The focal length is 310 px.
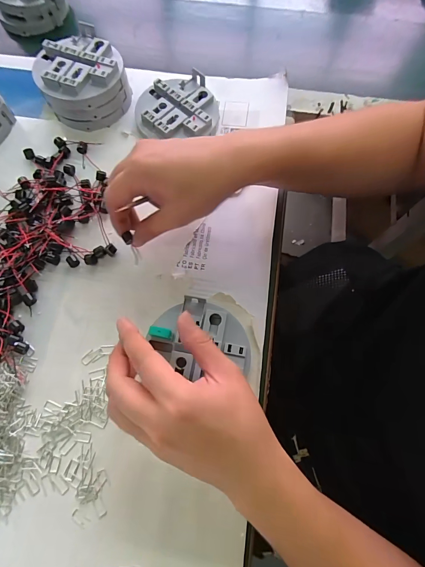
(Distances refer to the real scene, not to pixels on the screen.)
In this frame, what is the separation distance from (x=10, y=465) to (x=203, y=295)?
23.8cm

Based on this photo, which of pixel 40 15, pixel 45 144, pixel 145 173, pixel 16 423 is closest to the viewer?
pixel 145 173

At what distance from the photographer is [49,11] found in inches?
17.28

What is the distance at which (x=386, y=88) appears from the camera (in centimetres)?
110.2

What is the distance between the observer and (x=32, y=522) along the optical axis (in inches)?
10.15

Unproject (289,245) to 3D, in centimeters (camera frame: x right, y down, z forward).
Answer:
(29.7, -14.5, 121.7)

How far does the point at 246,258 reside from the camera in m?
0.343

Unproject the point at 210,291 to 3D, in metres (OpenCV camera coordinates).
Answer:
(-0.004, 0.010, 0.331)

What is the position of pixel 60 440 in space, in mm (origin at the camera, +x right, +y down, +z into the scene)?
(-143, 147, 278)

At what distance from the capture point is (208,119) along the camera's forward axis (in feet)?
1.221

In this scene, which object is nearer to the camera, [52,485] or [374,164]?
[52,485]

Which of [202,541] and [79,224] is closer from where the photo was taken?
[202,541]

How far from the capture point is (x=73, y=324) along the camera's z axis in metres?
0.315

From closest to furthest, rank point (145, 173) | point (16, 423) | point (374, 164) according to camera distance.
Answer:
point (145, 173) < point (16, 423) < point (374, 164)

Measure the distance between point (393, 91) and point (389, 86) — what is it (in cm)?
3.8

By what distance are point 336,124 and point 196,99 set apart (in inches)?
6.94

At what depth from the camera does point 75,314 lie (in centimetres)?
31.8

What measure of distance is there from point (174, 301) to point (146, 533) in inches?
8.16

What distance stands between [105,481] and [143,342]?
0.147m

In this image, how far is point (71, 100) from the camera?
34.4cm

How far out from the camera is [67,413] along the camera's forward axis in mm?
285

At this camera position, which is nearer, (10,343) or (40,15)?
(10,343)

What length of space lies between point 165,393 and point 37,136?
0.364 m
